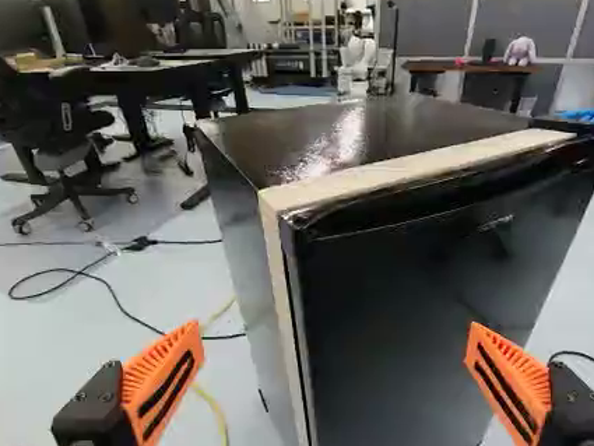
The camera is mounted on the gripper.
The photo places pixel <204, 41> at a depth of 8.3 ft.
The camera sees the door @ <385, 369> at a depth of 1.3 ft.
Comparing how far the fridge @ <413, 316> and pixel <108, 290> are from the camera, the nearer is the fridge @ <413, 316>.
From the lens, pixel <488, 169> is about 1.1 ft away.
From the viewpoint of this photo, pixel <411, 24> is 10.4 ft away.
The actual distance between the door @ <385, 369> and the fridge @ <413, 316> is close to 0.3 ft.
